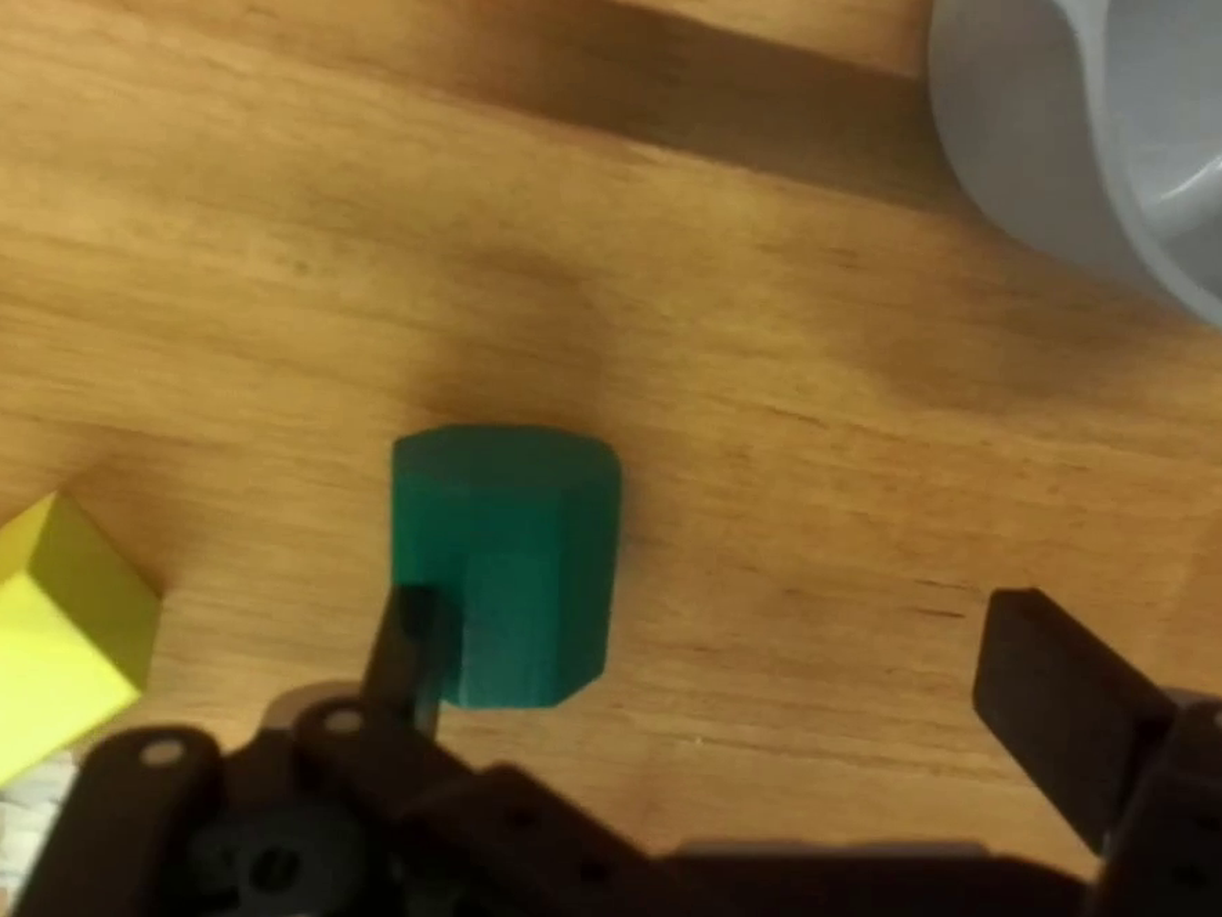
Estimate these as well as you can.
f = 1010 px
To pan the camera from the grey measuring cup toward the yellow block at pixel [11, 642], which way should it turn, left or right? Format: JSON Answer: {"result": "left"}
Pulling the grey measuring cup toward the side edge of the photo it's closest to: right or left? Format: JSON Answer: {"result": "right"}
Scanning this photo from top to bottom, which do you reach first, the green block at pixel [521, 540] or the grey measuring cup? Format: JSON Answer: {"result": "the grey measuring cup"}
From which side should air be blown at the yellow block at pixel [11, 642] to move it toward the photo's middle, left or right? Format: JSON Answer: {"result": "left"}
Picture a shutter sliding down over the image from the top. Which gets covered first: the grey measuring cup or the green block at pixel [521, 540]? Format: JSON Answer: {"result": "the grey measuring cup"}
